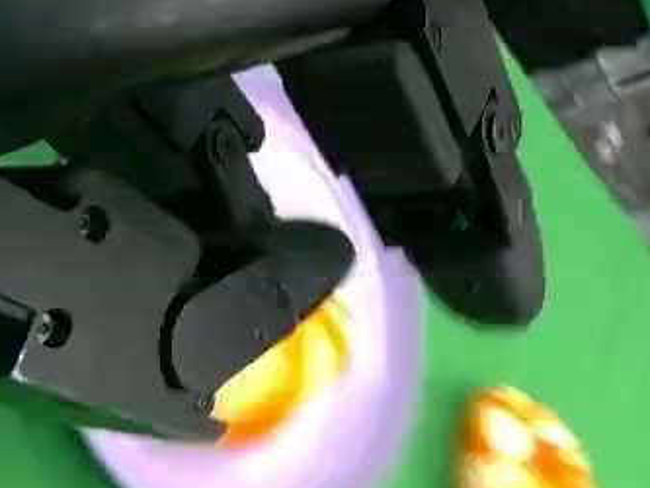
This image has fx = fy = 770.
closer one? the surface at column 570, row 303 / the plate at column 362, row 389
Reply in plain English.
From the camera's viewpoint, the closer of the surface at column 570, row 303 and the plate at column 362, row 389 is the plate at column 362, row 389.
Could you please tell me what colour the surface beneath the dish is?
Bright green
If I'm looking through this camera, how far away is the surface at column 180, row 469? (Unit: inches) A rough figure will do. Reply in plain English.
Measured from the camera, the surface at column 180, row 469 is 11 inches away.
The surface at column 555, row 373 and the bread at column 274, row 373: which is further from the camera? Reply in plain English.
Comparing the bread at column 274, row 373 and the surface at column 555, row 373, the more distant object is the surface at column 555, row 373.
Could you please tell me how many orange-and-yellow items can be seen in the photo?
There are two orange-and-yellow items in view.
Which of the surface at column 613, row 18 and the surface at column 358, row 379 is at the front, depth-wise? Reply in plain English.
Weighing the surface at column 613, row 18 against the surface at column 358, row 379 for camera distance, the nearer is the surface at column 358, row 379.
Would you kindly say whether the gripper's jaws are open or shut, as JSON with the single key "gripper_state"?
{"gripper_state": "open"}
